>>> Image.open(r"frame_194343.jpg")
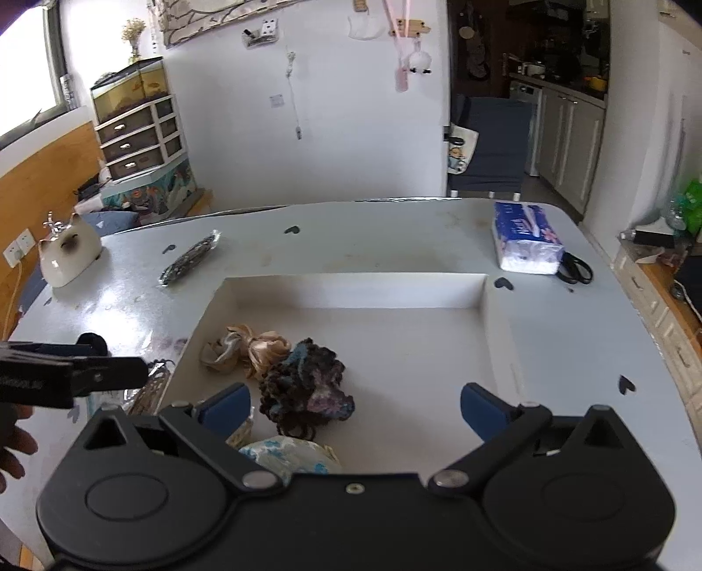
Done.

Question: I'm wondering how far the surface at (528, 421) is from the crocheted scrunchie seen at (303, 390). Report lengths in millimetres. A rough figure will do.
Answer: I get 216 mm.

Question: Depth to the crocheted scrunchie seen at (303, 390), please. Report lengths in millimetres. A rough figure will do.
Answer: Around 268 mm.

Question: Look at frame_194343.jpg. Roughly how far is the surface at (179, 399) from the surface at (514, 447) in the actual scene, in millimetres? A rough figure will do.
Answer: Roughly 314 mm in a straight line.

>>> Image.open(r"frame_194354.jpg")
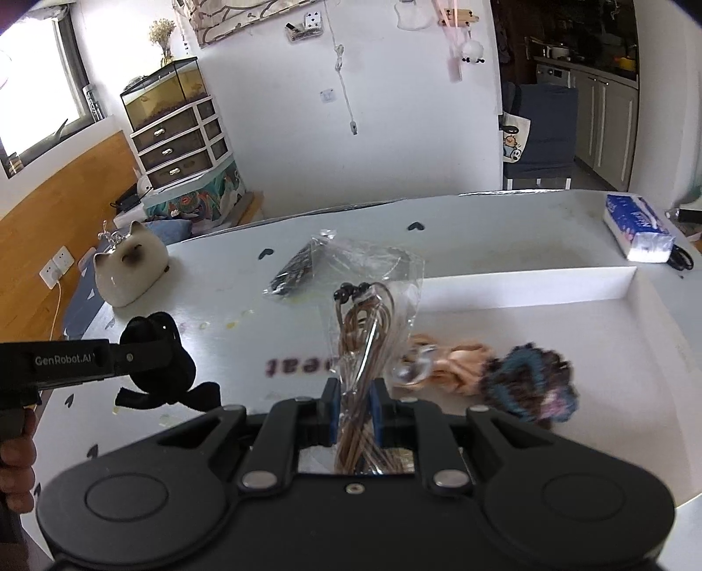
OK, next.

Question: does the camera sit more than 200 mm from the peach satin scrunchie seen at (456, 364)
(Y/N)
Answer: Y

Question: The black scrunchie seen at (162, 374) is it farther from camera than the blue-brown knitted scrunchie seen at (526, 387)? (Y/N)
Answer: N

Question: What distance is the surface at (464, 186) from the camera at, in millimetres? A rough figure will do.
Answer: It's roughly 1345 mm from the lens.

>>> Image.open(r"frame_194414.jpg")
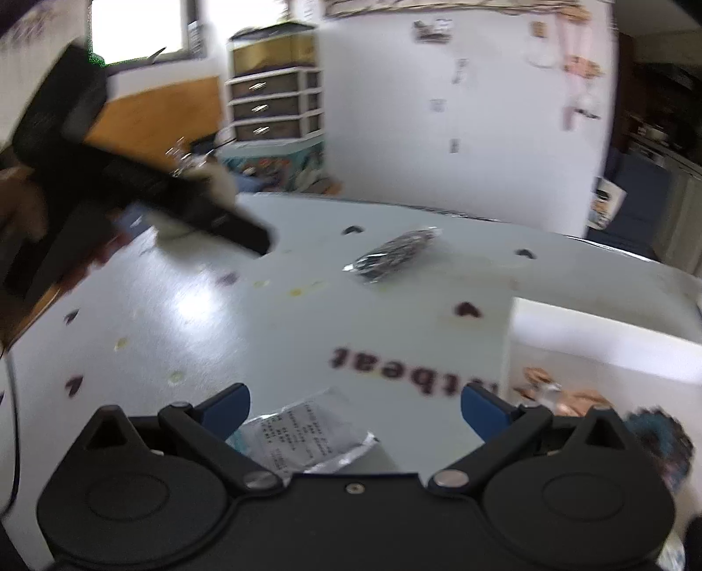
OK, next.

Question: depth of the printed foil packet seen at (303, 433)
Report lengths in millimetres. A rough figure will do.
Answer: 227 mm, roughly.

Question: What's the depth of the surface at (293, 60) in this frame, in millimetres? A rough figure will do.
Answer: 922 mm.

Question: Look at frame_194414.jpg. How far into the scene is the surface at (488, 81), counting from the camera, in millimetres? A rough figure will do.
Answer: Depth: 919 mm.

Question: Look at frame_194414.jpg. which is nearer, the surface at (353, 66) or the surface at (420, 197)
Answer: The surface at (353, 66) is closer to the camera.

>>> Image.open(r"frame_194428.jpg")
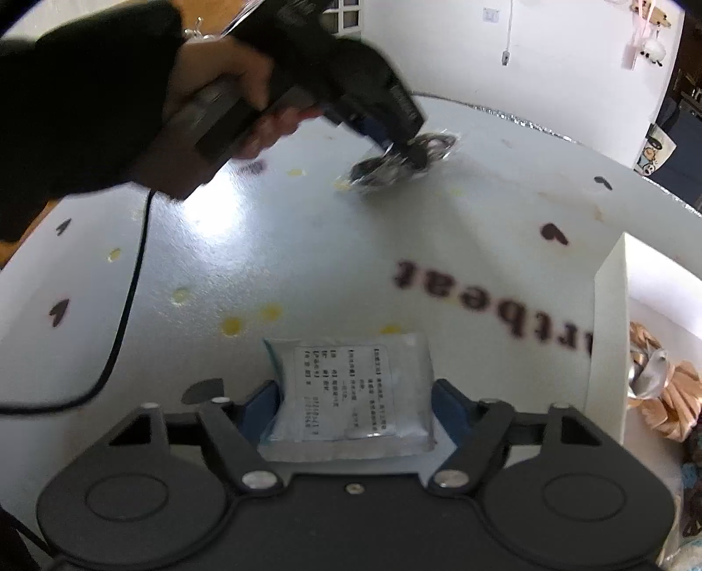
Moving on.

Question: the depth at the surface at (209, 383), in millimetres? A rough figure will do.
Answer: It's roughly 179 mm from the lens.

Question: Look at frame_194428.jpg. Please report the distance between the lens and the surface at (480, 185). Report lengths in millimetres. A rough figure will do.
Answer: About 285 mm.

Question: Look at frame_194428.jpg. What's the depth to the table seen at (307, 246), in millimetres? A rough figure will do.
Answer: Roughly 240 mm.

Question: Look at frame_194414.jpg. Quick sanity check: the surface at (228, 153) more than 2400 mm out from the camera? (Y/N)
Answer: N

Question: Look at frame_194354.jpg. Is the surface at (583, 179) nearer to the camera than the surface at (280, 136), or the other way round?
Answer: The surface at (280, 136), it seems.

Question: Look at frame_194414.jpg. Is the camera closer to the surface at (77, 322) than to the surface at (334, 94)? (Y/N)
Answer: Y

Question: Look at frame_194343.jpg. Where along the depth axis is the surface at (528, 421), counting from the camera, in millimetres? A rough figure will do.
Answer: Roughly 77 mm.

